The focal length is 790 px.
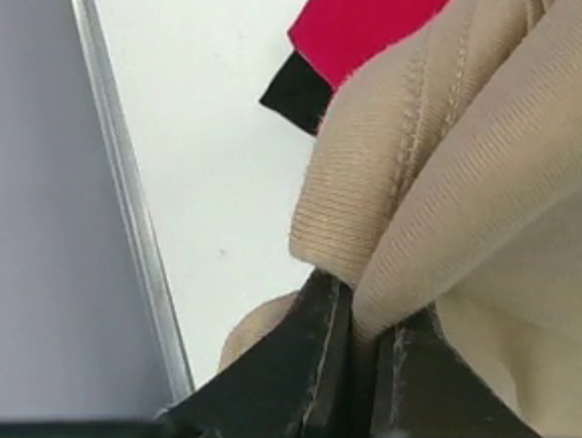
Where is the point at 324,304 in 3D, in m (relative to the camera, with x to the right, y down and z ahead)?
(0.005, 0.013, 0.119)

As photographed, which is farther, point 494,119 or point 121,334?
point 121,334

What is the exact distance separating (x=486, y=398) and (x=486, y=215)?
0.104 ft

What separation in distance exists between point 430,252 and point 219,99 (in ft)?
1.077

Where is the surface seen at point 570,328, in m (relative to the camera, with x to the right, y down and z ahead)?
(0.063, 0.025, 0.171)

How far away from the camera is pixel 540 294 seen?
0.162 m

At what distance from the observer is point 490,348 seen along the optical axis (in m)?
0.161

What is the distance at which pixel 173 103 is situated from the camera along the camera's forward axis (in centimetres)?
44.0

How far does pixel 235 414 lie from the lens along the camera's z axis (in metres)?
0.081

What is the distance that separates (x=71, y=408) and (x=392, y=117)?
398 mm

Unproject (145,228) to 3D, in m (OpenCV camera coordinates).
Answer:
(-0.083, 0.005, 0.474)

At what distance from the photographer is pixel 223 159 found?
42.9cm

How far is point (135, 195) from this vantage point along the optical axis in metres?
0.476

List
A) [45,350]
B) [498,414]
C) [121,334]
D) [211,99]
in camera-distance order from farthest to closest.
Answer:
[121,334] → [45,350] → [211,99] → [498,414]

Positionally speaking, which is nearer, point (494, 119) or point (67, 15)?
point (494, 119)

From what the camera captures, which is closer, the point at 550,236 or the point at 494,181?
the point at 494,181

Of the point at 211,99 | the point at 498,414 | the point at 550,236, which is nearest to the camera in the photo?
the point at 498,414

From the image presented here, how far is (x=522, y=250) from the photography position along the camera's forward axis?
5.93 inches

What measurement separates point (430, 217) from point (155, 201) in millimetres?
364

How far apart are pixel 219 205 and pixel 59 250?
0.109 m

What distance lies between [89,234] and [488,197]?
0.421 metres

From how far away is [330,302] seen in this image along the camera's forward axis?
0.118m

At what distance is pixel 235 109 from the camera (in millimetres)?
419
